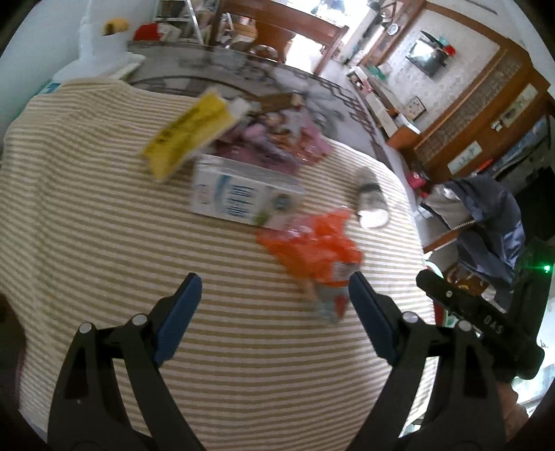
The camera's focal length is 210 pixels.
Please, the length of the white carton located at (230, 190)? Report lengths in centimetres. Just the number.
10.7
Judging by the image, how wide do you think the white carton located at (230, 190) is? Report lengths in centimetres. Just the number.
6.0
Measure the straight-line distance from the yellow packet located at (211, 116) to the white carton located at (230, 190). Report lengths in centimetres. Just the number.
8.9
